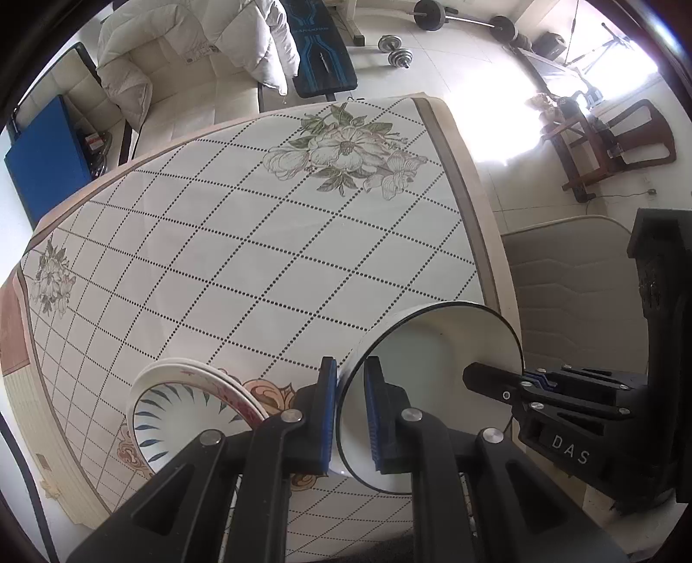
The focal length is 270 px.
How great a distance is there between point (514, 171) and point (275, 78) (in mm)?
1252

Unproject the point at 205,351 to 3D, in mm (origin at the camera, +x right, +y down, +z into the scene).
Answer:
(-165, 65, 271)

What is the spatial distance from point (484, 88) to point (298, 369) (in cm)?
185.3

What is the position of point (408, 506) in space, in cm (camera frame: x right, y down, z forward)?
(9.3, 31.8, 29.9)

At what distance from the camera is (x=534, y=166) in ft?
3.75

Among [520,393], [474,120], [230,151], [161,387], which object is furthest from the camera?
[474,120]

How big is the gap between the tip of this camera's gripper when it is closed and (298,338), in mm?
163

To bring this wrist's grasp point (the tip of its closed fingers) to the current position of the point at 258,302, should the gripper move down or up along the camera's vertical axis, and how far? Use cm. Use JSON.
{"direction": "up", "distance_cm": 2.6}

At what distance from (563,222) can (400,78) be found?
1.26 metres

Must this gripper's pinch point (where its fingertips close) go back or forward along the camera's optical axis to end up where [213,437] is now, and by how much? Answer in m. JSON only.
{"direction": "back", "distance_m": 0.066}

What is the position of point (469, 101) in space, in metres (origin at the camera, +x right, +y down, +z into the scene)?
(0.695, -1.104, 1.100)

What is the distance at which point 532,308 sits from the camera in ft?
1.55

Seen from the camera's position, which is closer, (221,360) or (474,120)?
(221,360)

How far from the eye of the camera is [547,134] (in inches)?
45.01

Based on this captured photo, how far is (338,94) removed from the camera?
1005 mm

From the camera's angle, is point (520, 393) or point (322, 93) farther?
point (322, 93)

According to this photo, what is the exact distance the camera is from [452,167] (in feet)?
1.00

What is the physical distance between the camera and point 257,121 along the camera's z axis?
275mm

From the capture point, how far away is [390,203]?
0.970ft

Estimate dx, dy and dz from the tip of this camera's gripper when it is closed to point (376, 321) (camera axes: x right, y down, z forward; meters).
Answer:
(0.032, -0.005, 0.163)

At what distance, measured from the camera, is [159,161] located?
10.23 inches

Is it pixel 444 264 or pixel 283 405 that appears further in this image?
pixel 444 264

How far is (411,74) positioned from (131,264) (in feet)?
5.14

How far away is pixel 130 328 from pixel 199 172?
221 millimetres

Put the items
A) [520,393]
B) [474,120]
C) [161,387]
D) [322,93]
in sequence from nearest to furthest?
[520,393], [161,387], [322,93], [474,120]

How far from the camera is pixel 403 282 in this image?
11.69 inches

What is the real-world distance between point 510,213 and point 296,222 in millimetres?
1247
